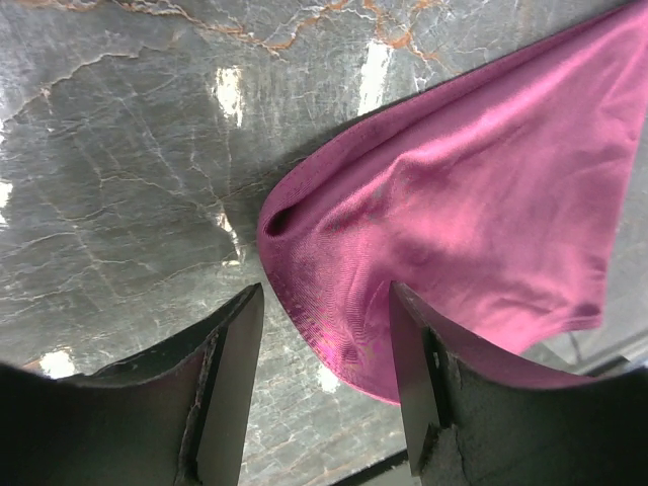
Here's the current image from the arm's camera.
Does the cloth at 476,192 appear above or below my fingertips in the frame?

Above

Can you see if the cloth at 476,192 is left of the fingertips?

No

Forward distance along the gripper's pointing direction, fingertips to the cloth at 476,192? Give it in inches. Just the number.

2.7

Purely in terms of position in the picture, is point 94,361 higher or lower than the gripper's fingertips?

Lower

